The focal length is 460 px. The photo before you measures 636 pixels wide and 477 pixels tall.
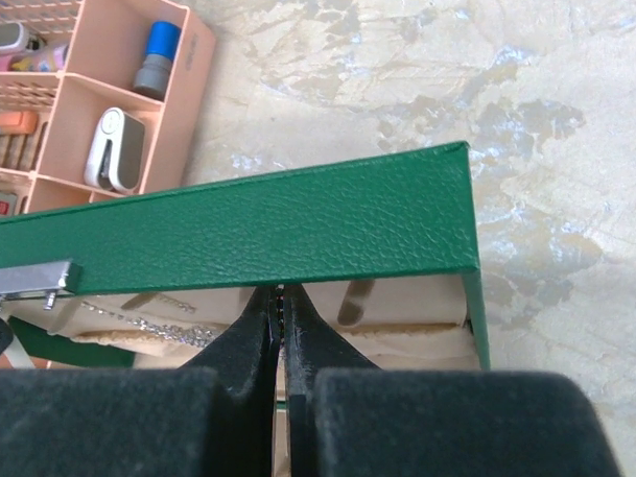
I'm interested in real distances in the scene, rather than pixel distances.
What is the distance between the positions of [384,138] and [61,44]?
30.5 cm

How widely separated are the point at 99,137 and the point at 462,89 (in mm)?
276

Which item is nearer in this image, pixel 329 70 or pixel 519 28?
pixel 519 28

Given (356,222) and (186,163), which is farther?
(186,163)

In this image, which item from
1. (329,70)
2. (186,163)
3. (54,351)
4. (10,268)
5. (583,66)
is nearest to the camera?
(10,268)

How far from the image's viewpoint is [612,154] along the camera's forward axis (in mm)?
280

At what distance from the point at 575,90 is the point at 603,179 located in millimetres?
59

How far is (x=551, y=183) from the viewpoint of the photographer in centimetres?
28.8

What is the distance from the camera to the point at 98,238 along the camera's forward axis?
119 millimetres

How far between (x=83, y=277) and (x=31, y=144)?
43.0 centimetres

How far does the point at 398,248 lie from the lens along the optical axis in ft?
0.30

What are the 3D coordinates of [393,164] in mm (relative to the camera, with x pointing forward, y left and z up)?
(99, -16, 16)

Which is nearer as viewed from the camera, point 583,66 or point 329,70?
point 583,66

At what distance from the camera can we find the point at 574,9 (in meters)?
0.30

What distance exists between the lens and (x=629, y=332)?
0.861ft

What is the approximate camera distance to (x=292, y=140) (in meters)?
0.35

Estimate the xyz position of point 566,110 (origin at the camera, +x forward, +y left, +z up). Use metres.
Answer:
(0.292, -0.154, 0.080)

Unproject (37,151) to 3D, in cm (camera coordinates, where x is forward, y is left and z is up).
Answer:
(45.3, 29.5, 9.1)

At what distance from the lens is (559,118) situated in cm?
29.3

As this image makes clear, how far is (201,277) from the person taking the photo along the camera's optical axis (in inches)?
4.07

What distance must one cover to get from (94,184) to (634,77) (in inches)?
14.86

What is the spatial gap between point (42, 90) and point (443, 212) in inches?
16.00

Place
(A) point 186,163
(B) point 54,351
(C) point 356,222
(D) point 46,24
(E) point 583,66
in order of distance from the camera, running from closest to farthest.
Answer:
1. (C) point 356,222
2. (B) point 54,351
3. (E) point 583,66
4. (A) point 186,163
5. (D) point 46,24
